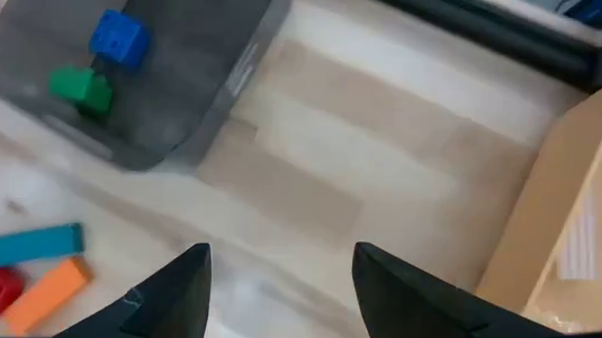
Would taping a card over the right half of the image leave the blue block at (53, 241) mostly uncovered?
yes
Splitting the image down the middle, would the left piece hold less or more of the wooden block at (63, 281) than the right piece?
more
